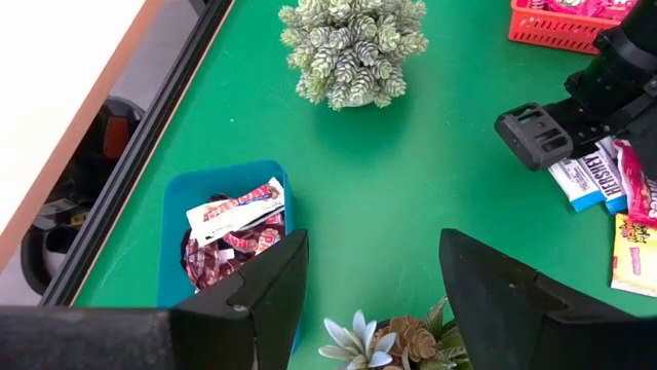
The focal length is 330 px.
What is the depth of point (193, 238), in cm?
33.9
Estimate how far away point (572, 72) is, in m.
0.393
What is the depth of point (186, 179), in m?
0.343
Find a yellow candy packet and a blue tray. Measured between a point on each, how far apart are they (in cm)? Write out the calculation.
Yellow candy packet: at (634, 243), depth ≈ 31.5 cm
Blue tray: at (233, 180), depth ≈ 35.3 cm
Offset in the image plane ≈ 39.9 cm
Depth offset = 35.3 − 31.5 = 3.8 cm
Straight-line distance = √(offset in the image plane² + depth offset²) = √(39.9² + 3.8²) = 40.1 cm
